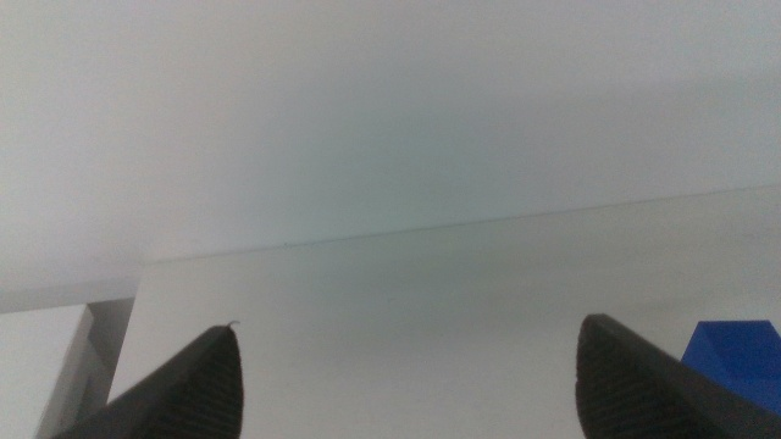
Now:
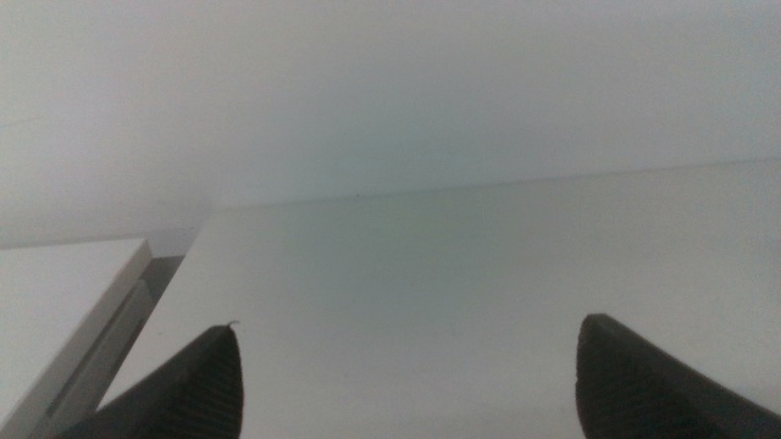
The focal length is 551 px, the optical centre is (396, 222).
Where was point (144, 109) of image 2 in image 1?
[71, 183]
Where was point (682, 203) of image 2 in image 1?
[569, 256]
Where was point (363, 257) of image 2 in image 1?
[297, 327]
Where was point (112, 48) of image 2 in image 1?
[32, 133]
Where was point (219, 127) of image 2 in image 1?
[148, 195]
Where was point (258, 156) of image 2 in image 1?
[190, 217]
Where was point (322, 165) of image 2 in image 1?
[253, 221]
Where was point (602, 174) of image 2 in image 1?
[506, 217]
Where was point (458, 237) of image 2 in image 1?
[380, 299]
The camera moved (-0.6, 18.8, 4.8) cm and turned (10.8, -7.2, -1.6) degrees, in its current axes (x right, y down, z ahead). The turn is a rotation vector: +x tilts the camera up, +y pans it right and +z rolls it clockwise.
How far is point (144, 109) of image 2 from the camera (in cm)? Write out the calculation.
In image 1: (71, 183)
Lens distortion: small
Corrected for the turn = (71, 183) rotated by (-10.8, 7.2, 1.6) degrees = (157, 279)
Disparity in y = 279 - 109 = 170 px
Pixels from centre = 279 - 222 = 57 px
Depth = (focal length × move down - pixels from centre × move ahead) / disparity = (551 × 18.8 - 57 × 4.8) / 170 = (10358.8 - 273.6) / 170 = 10085.2 / 170 = 59.3 cm
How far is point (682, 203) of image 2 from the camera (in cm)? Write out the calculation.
In image 1: (569, 256)
Lens distortion: small
Corrected for the turn = (569, 256) rotated by (-10.8, 7.2, 1.6) degrees = (653, 374)
Disparity in y = 374 - 203 = 171 px
Pixels from centre = 374 - 222 = 152 px
Depth = (focal length × move down - pixels from centre × move ahead) / disparity = (551 × 18.8 - 152 × 4.8) / 171 = (10358.8 - 729.6) / 171 = 9629.2 / 171 = 56.3 cm
